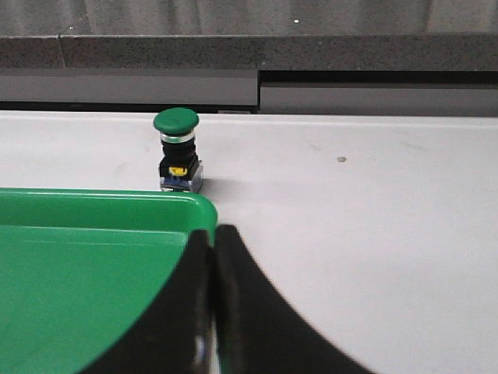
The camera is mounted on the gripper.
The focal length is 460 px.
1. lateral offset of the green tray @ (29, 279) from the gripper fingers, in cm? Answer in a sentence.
In the left-right direction, the green tray is displaced from the claw by 13.4 centimetres left.
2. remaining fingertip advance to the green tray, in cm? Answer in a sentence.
The gripper's remaining advance to be level with the green tray is 18.3 centimetres.
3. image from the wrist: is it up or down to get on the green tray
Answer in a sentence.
In the camera picture, the jaws need to travel toward the green tray by going down.
